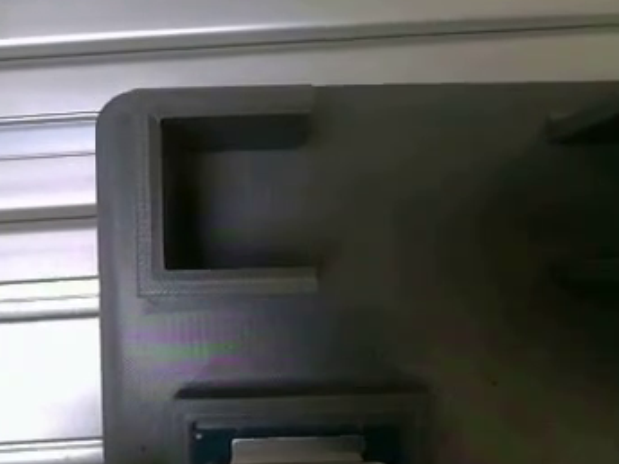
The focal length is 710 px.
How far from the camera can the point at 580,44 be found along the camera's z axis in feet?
0.595

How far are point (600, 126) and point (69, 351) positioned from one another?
12.9 centimetres

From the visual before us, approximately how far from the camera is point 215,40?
6.80 inches

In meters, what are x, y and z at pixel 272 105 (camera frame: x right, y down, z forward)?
(-0.007, -0.023, 0.130)

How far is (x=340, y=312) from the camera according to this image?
0.546ft

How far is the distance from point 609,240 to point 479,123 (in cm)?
4.1

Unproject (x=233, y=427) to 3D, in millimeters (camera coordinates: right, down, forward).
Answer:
(-17, 43, 151)

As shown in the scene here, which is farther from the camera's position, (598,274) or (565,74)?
(565,74)

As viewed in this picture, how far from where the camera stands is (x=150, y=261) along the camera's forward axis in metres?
0.124

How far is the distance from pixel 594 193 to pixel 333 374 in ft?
0.244

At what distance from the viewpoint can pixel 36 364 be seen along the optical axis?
0.164 m

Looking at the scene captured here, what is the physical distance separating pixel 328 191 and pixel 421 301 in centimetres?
3.4

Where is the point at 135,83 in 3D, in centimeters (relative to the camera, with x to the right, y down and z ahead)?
(-4.2, -3.6, 17.0)

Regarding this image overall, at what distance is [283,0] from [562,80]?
7.0 centimetres

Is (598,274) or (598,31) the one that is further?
(598,31)

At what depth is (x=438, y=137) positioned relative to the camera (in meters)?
0.171

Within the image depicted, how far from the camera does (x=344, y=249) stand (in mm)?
167

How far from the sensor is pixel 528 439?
169 millimetres

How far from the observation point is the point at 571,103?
0.175 metres
